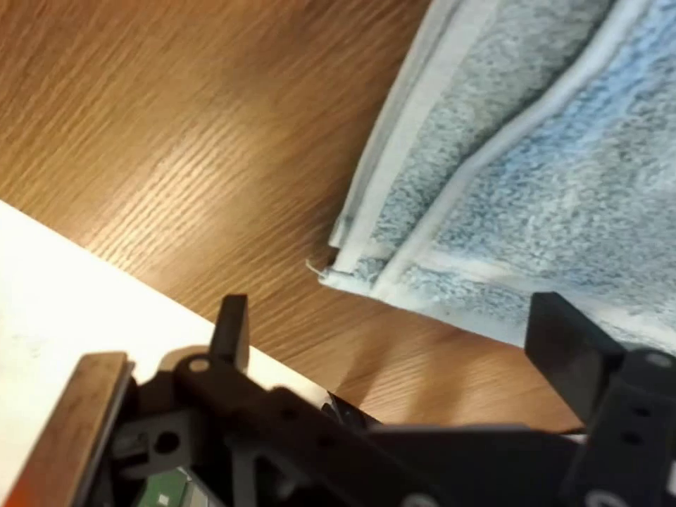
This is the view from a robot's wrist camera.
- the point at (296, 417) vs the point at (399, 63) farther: The point at (399, 63).
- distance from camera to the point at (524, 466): 8.5 centimetres.
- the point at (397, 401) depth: 29.3 centimetres.
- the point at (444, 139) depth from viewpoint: 16.2 centimetres.
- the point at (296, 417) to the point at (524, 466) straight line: 3.8 centimetres.
